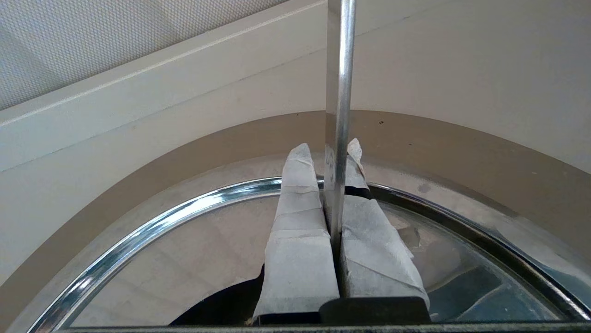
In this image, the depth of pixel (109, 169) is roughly 185 mm.
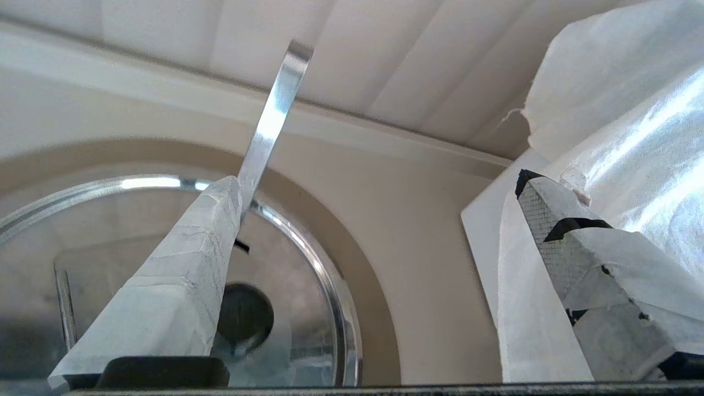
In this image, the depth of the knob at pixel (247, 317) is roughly 226 mm.
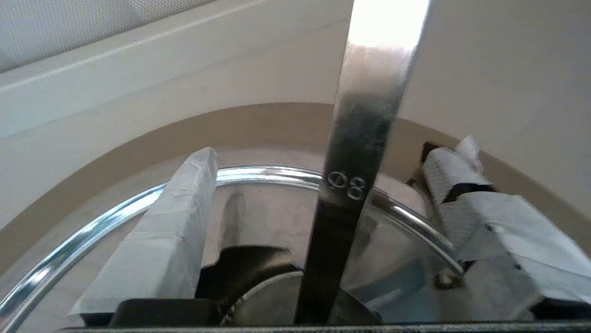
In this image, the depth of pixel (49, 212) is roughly 143 mm.
